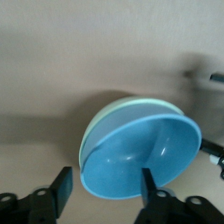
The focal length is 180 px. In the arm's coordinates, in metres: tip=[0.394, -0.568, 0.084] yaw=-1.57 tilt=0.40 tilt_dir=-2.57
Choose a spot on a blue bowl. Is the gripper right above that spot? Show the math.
Blue bowl: at (139, 154)
Going straight down, the gripper lands at: (94, 133)
Error right in the image ≈ 0.058 m
Error up in the image ≈ -0.031 m
Image right, in the arm's axes = (cos(yaw), sin(yaw)) = (cos(-1.57), sin(-1.57)) = (0.001, -1.000)
Image up, in the arm's axes = (-sin(yaw), cos(yaw)) = (1.000, 0.001)
Move = error right · image right + error up · image up = 0.058 · (0.001, -1.000) + (-0.031) · (1.000, 0.001) = (-0.031, -0.058) m
New position = tip + move = (0.394, -0.568) + (-0.031, -0.058) = (0.363, -0.626) m
Length of the move = √((-0.031)² + (-0.058)²) = 0.066 m
Lined up (within 0.02 m)? 0.066 ≥ 0.02, so no
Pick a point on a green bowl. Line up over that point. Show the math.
Green bowl: at (120, 102)
Going straight down, the gripper lands at: (94, 133)
Error right in the image ≈ 0.026 m
Error up in the image ≈ 0.058 m
Image right, in the arm's axes = (cos(yaw), sin(yaw)) = (cos(-1.57), sin(-1.57)) = (0.001, -1.000)
Image up, in the arm's axes = (-sin(yaw), cos(yaw)) = (1.000, 0.001)
Move = error right · image right + error up · image up = 0.026 · (0.001, -1.000) + 0.058 · (1.000, 0.001) = (0.058, -0.026) m
New position = tip + move = (0.394, -0.568) + (0.058, -0.026) = (0.452, -0.594) m
Length of the move = √(0.058² + (-0.026)²) = 0.064 m
Lined up to begin with (within 0.02 m)? 0.064 ≥ 0.02, so no
